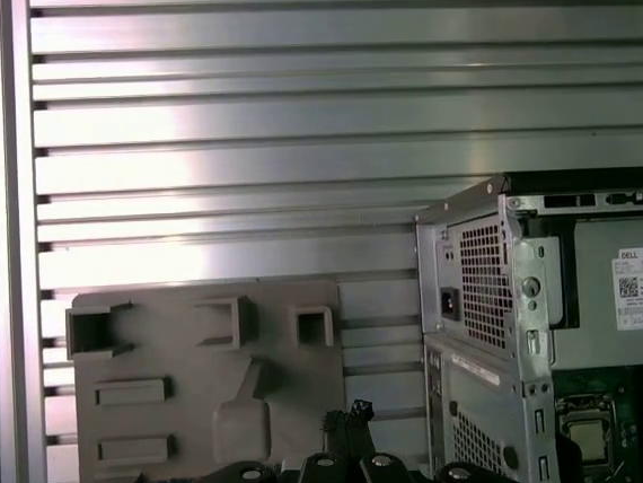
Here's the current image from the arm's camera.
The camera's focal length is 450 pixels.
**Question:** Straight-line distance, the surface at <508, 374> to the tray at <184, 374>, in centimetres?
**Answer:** About 24.9 cm

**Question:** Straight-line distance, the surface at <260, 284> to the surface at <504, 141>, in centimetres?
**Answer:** About 24.7 cm

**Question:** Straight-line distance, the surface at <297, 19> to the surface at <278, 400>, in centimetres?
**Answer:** About 32.4 cm

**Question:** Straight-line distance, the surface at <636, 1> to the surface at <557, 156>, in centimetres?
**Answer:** About 16.2 cm

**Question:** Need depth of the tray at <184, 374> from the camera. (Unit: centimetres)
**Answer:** About 35.9 cm

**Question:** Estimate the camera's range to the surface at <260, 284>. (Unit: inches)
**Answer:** About 14.6 in

